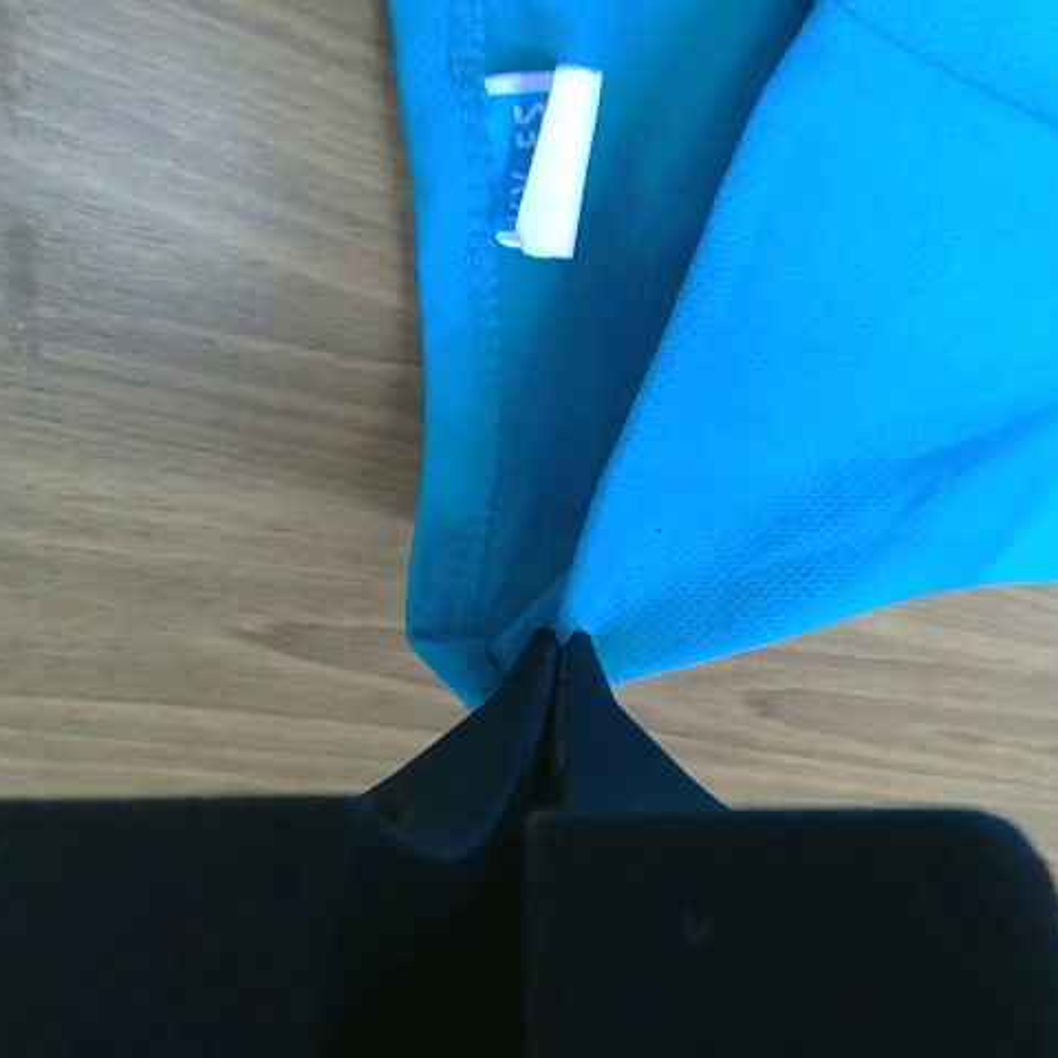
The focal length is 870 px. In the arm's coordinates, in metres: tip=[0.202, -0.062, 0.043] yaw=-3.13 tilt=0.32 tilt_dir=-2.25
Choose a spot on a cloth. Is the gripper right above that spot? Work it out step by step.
Cloth: at (922, 309)
Spot straight below the gripper: (545, 592)
Error right in the picture ≈ 0.075 m
Error up in the picture ≈ 0.044 m
Picture right, in the arm's axes = (cos(yaw), sin(yaw)) = (cos(-3.13), sin(-3.13)) = (-1.000, -0.012)
Picture up, in the arm's axes = (-sin(yaw), cos(yaw)) = (0.012, -1.000)
Move = error right × picture right + error up × picture up = 0.075 × (-1.000, -0.012) + 0.044 × (0.012, -1.000) = (-0.074, -0.045) m
Goal = tip + move = (0.202, -0.062) + (-0.074, -0.045) = (0.128, -0.107) m
Length of the move = √((-0.074)² + (-0.045)²) = 0.087 m
Lined up (within 0.02 m)? 0.087 ≥ 0.02, so no
